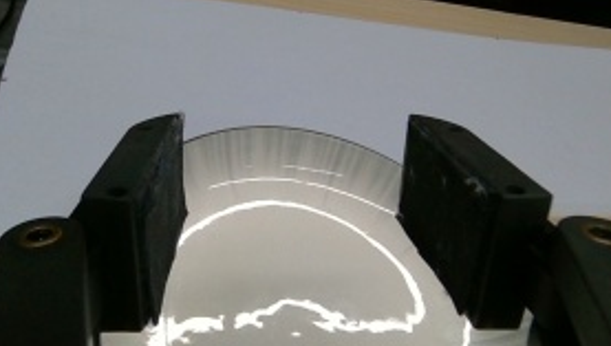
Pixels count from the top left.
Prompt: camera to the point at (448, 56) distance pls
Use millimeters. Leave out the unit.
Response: 390

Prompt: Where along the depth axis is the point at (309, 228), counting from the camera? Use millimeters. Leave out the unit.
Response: 225

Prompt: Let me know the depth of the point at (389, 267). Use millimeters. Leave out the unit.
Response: 228

